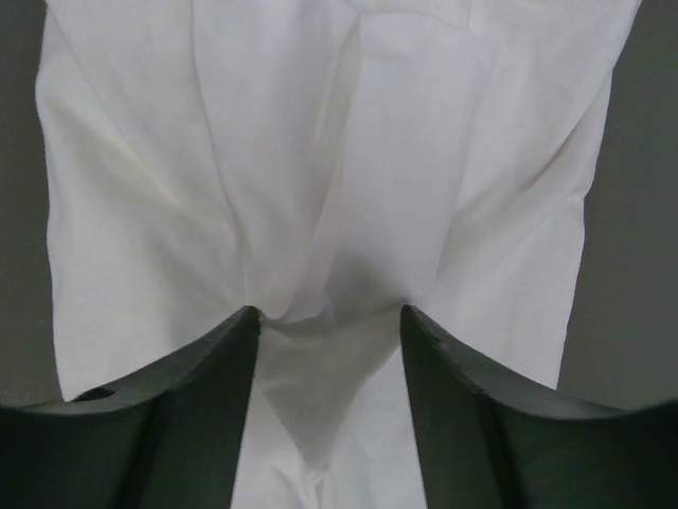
Input: Looking at this photo, what's the depth of the point at (21, 90)? Round it.
Output: 6 in
Input: In three-dimensional space, how far apart are the point at (327, 248) and the point at (349, 457)? Round it.
Output: 4 in
Input: how far away is the point at (327, 248) from the camera in this shot
Round it.
Output: 6 in
Input: If you measured from the camera, would the point at (321, 262) or the point at (670, 148) be closer?
Output: the point at (321, 262)
Input: If you stretched a string from the point at (321, 262) straight to the point at (670, 148), how long would it be? Round it.
Output: 7 in
